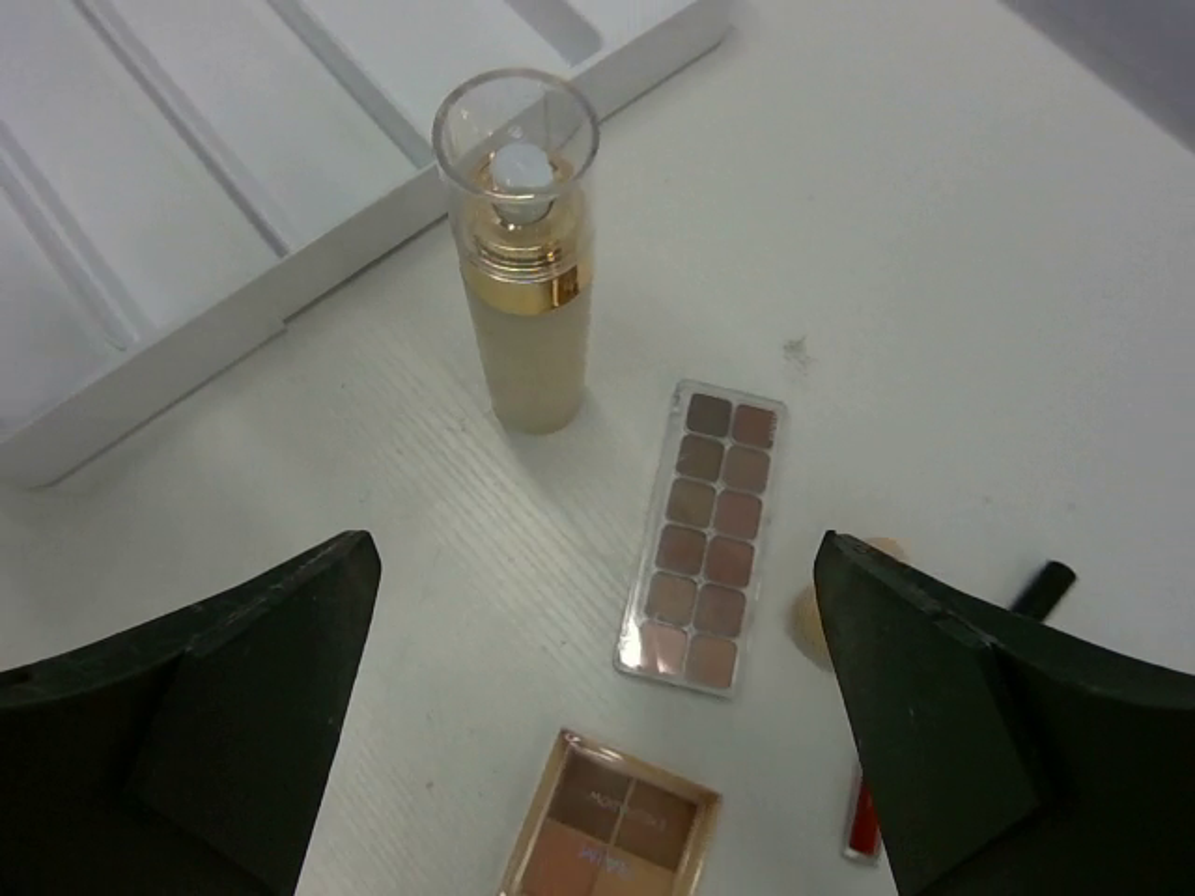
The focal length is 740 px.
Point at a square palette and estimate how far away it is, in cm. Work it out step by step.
Pixel: (695, 588)
Edge pixels: (672, 685), (738, 393)
Size in the image = sqrt((738 - 672)^2 + (685 - 393)^2) = 299 px
Real size ≈ 13.1 cm
Distance from the camera = focal length * real size / size in the image = 740 * 13.1 / 299 = 32.4 cm
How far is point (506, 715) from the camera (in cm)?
29.0
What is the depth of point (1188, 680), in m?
0.072
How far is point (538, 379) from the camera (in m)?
0.271
